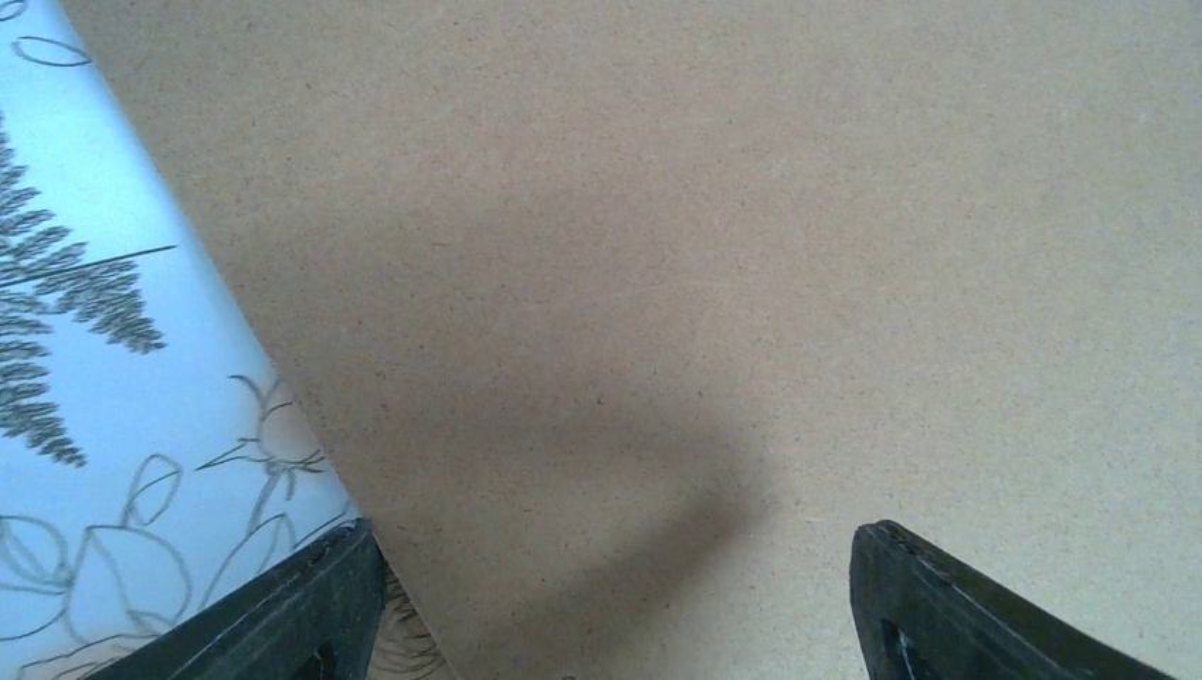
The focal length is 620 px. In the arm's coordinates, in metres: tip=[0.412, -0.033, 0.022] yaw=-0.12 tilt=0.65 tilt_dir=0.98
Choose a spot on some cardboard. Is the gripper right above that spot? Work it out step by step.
Cardboard: at (715, 276)
Going straight down, the gripper lands at: (596, 547)
Error right in the image ≈ 0.024 m
Error up in the image ≈ 0.049 m
Image right, in the arm's axes = (cos(yaw), sin(yaw)) = (cos(-0.12), sin(-0.12)) = (0.993, -0.120)
Image up, in the arm's axes = (-sin(yaw), cos(yaw)) = (0.120, 0.993)
Move = error right * image right + error up * image up = 0.024 * (0.993, -0.120) + 0.049 * (0.120, 0.993) = (0.030, 0.046) m
Goal = tip + move = (0.412, -0.033) + (0.030, 0.046) = (0.442, 0.013) m
Length of the move = sqrt(0.030^2 + 0.046^2) = 0.055 m
Lined up (within 0.02 m)? 0.055 >= 0.02, so no
